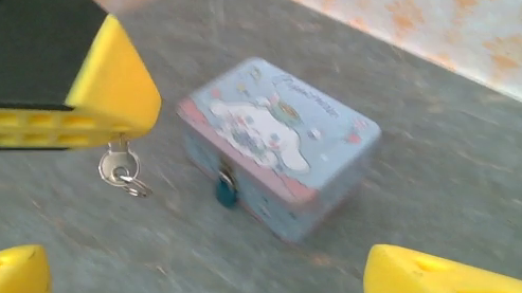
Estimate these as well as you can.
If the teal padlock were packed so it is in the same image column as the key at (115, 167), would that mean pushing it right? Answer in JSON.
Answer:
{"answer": "no"}
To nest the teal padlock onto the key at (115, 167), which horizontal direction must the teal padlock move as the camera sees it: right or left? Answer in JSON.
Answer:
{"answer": "left"}
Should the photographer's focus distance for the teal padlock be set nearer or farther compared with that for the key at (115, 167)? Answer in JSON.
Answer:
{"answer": "farther"}
